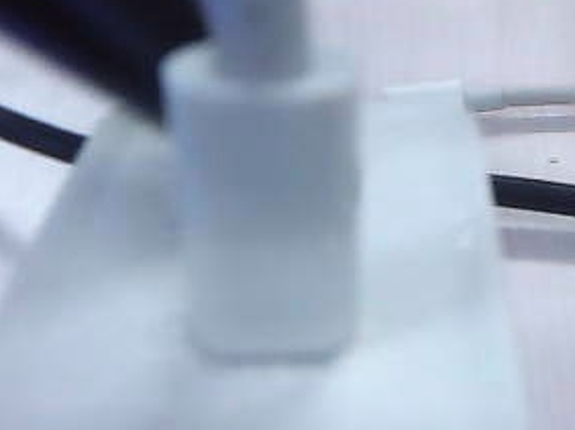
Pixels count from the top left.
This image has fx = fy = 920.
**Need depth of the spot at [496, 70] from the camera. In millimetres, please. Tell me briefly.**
Depth: 247 millimeters.

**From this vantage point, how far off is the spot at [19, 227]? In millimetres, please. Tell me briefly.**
That's 239 millimeters.

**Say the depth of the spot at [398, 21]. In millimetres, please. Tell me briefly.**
Maybe 268 millimeters.

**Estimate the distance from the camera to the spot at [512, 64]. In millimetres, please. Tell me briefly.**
Approximately 248 millimeters.

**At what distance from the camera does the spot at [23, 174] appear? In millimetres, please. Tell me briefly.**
It's about 252 millimeters away.

